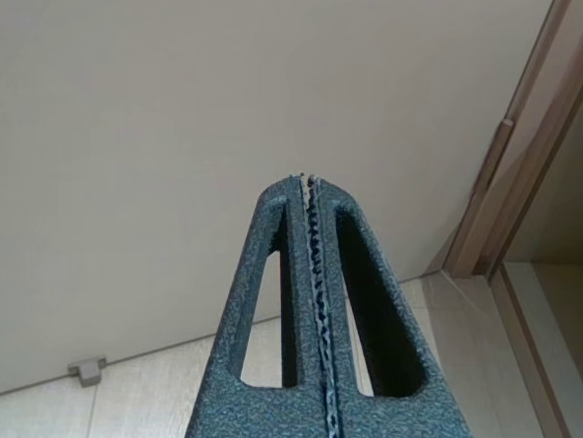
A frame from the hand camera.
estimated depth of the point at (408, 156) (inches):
34.1
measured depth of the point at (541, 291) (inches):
39.4
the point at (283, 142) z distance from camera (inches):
28.8
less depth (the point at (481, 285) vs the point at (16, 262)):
point at (16, 262)
